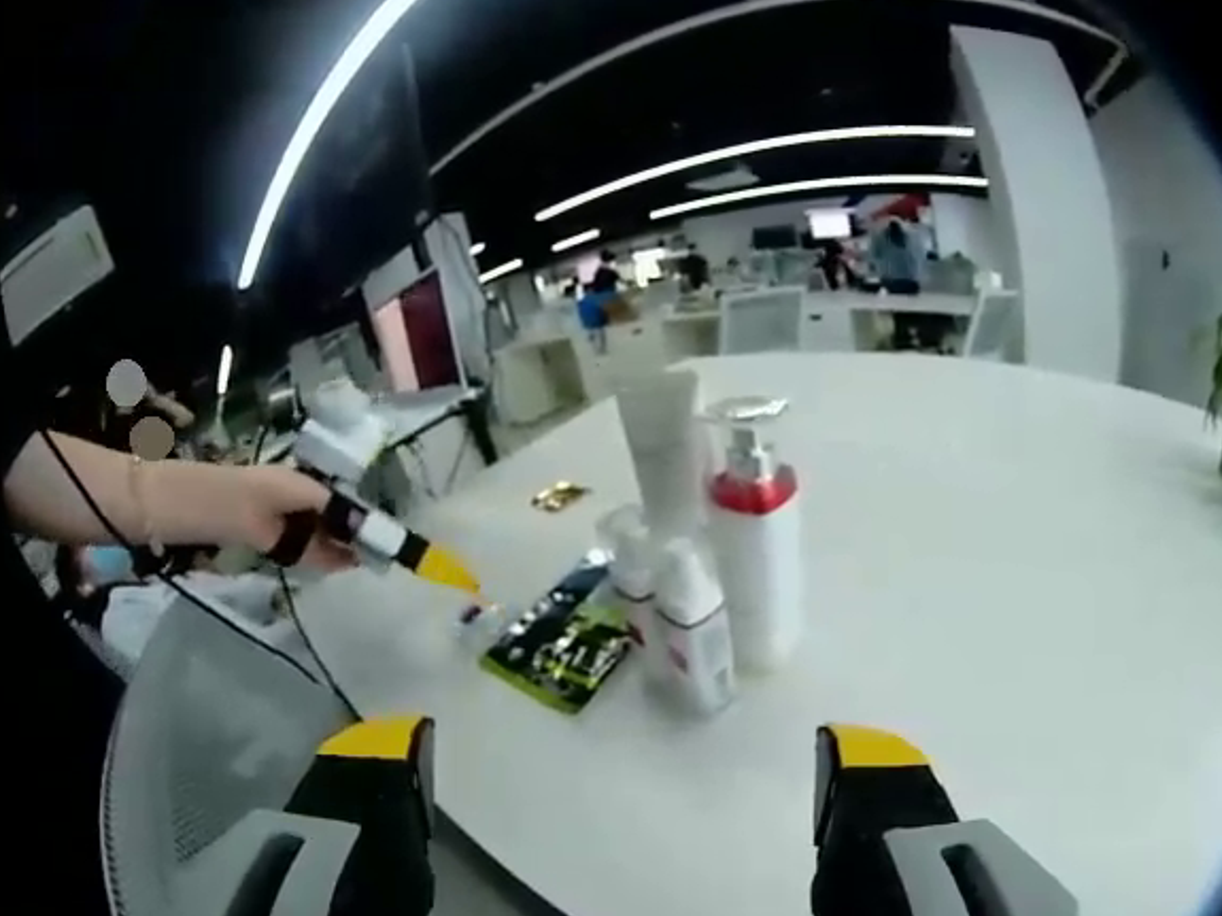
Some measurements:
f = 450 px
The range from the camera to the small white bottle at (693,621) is 204 millimeters.
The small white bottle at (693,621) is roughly 34 millimeters across.
